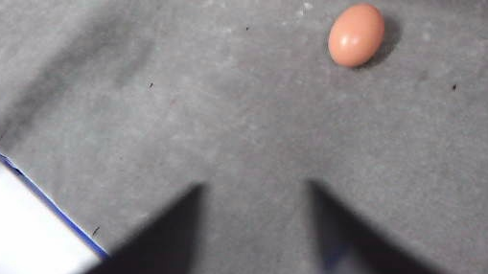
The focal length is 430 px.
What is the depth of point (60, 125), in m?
0.49
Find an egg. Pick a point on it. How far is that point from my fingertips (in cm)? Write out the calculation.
Where the fingertips would meet: pixel (257, 194), depth ≈ 12.3 cm
Egg: pixel (356, 35), depth ≈ 35.1 cm
Forward = object depth − fingertip depth = 35.1 − 12.3 = 22.8 cm
Right of the fingertips ≈ 8.2 cm
Down from the fingertips ≈ -7.4 cm
Straight-line distance = √(forward² + right² + down²) = √(22.8² + 8.2² + (-7.4)²) = 25.3 cm
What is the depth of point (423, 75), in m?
0.35
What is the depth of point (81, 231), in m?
0.41
